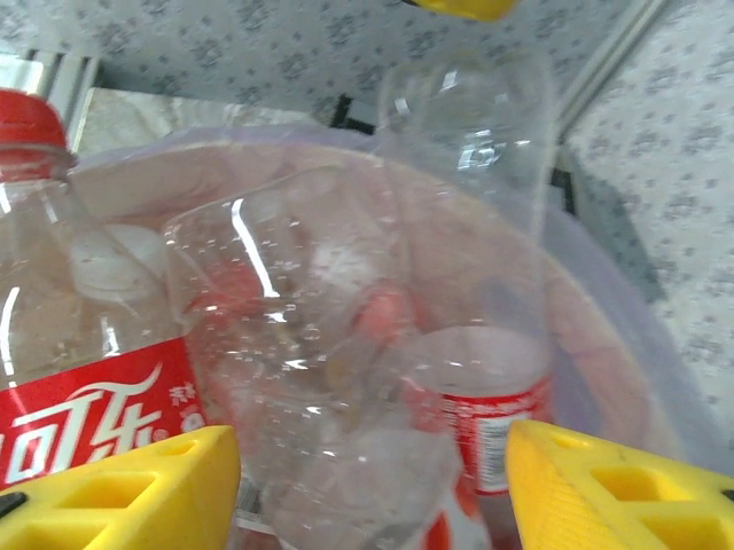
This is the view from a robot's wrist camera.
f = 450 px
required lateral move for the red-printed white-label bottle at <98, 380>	Left
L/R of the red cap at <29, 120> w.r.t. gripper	Left
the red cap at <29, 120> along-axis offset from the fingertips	6 cm
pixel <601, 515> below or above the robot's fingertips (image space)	Below
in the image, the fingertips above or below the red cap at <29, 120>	Below
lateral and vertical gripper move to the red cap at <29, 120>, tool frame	Left: 10 cm, up: 6 cm
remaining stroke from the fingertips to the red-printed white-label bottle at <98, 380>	2 cm
